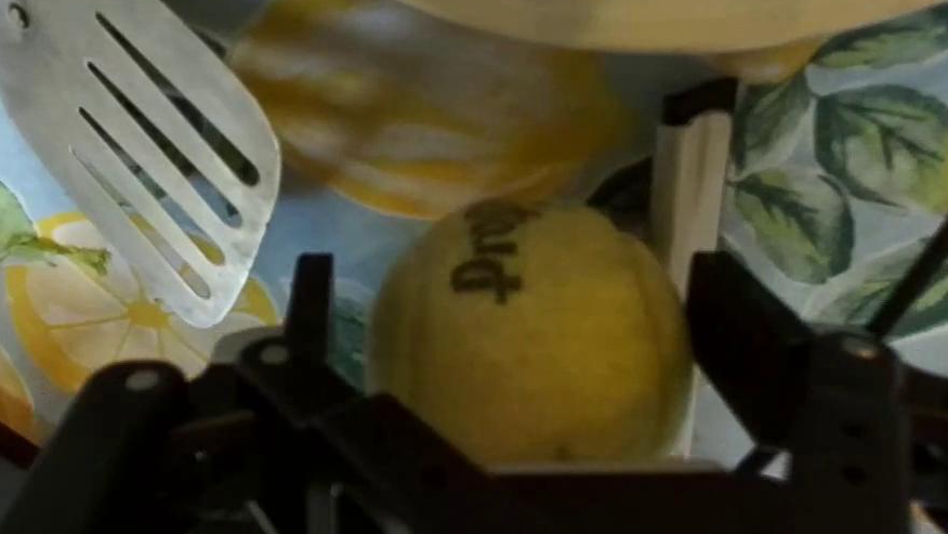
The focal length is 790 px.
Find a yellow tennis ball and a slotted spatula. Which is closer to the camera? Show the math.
Yellow tennis ball: at (537, 350), depth ≈ 14.0 cm
Slotted spatula: at (31, 68), depth ≈ 18.0 cm
Compare the depths: 14.0 < 18.0
Closer: yellow tennis ball
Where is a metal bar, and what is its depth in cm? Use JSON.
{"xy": [693, 192], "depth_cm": 17.3}
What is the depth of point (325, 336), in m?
0.13
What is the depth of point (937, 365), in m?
0.20
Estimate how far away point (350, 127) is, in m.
0.19
